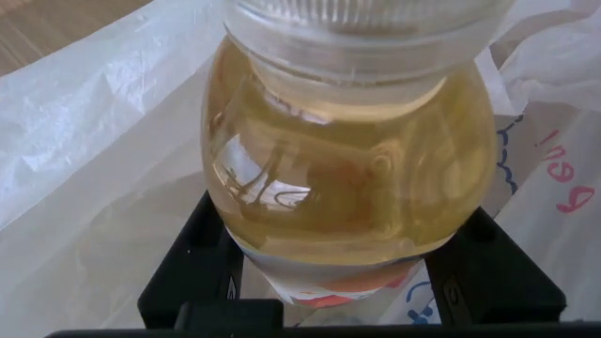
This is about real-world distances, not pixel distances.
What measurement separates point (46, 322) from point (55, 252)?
4.1cm

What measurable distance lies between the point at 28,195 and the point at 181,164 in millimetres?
106

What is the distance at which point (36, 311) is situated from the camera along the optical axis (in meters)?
0.17

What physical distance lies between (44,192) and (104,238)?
0.06m

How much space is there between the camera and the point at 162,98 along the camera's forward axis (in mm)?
240

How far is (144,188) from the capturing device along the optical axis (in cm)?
20.4

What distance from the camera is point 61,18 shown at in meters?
0.32

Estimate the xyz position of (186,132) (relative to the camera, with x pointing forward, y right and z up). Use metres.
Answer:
(0.222, -0.082, 0.025)

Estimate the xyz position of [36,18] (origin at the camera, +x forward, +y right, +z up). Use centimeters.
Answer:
(32.5, -27.9, 15.8)

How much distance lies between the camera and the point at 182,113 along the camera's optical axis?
232 millimetres

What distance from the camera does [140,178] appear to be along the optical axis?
8.19 inches

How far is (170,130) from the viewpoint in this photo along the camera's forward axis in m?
0.23

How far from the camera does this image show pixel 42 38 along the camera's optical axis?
30.4cm
